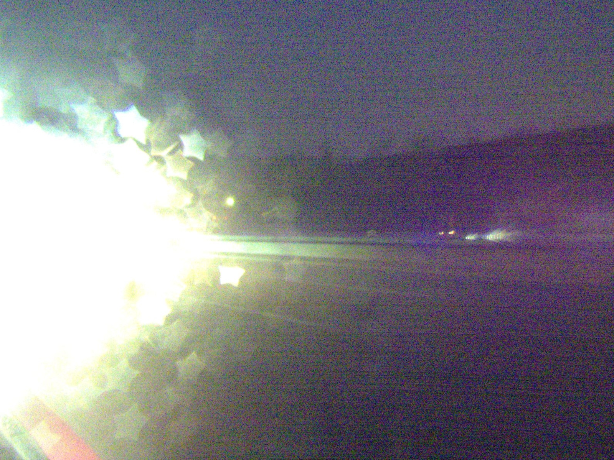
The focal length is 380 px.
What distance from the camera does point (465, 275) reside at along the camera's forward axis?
13.0 metres

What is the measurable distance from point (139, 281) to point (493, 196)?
3716 cm

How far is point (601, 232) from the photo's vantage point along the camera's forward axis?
30.8 metres

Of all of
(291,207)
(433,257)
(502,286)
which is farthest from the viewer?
(291,207)

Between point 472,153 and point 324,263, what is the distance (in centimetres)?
3273

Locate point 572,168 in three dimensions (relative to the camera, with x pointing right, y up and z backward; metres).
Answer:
(24.90, 5.61, -35.87)

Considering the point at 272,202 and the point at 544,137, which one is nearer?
the point at 544,137

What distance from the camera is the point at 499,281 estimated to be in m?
11.7

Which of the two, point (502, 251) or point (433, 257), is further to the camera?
point (433, 257)

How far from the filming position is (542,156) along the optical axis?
3755cm

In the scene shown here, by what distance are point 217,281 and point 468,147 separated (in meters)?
43.7

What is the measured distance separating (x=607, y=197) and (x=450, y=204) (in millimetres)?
14037

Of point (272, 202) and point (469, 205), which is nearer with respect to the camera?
point (469, 205)

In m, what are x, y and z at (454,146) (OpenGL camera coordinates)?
(18.63, 10.21, -48.20)

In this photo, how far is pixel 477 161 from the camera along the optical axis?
4232cm

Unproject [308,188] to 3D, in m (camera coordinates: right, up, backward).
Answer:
(0.25, 5.90, -56.33)

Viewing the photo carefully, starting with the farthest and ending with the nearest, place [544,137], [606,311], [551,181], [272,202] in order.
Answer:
[272,202] > [544,137] > [551,181] > [606,311]

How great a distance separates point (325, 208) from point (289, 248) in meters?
38.5

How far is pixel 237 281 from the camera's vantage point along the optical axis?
1159 centimetres

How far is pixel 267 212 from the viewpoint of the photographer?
66.0 meters

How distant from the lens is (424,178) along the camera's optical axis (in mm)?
51029

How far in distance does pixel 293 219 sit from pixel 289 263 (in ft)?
133

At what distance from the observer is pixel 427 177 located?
5079 centimetres
